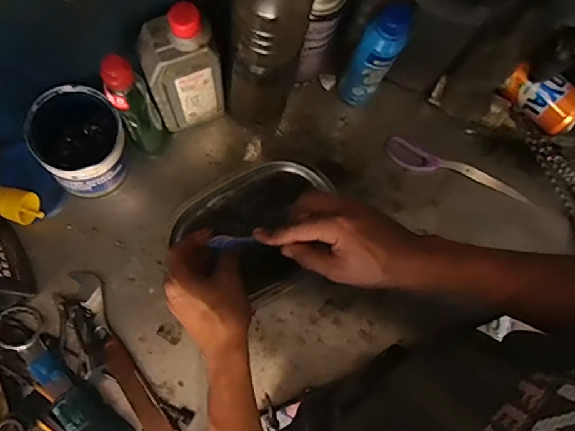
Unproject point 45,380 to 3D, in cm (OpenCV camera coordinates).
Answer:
(-26.9, 18.4, 49.2)

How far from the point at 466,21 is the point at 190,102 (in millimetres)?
312

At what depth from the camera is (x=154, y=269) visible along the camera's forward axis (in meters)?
0.565

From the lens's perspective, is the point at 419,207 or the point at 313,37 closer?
the point at 313,37

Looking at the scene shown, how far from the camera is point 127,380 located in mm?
507

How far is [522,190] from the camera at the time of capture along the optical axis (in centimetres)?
63.9

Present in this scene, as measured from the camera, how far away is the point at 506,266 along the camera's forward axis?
436 mm

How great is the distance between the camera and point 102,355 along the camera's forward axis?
20.19 inches

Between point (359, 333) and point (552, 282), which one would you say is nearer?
point (552, 282)

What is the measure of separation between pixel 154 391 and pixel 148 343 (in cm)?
5.6

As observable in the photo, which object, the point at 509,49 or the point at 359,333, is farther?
the point at 509,49

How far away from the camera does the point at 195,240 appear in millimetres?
499

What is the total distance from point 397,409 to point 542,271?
181 millimetres

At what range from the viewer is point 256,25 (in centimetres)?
42.3

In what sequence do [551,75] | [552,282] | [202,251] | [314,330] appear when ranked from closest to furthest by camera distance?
[552,282], [202,251], [314,330], [551,75]

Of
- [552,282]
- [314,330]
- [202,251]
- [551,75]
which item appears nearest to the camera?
[552,282]

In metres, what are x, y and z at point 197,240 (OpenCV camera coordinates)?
(-0.098, 0.028, 0.499)

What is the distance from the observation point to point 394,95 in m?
0.652

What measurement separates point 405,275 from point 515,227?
0.259 meters

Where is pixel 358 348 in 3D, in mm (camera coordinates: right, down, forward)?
(82, 159, 562)

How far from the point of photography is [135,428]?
519 mm

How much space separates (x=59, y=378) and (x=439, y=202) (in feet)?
1.674

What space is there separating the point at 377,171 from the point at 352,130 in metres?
0.064
